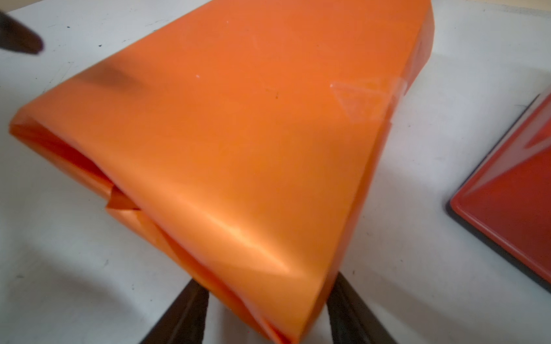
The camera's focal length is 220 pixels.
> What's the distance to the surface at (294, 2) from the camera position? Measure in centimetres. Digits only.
13.5
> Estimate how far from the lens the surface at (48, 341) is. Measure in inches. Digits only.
4.2
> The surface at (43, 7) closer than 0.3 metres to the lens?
No
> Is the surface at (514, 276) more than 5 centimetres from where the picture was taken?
Yes
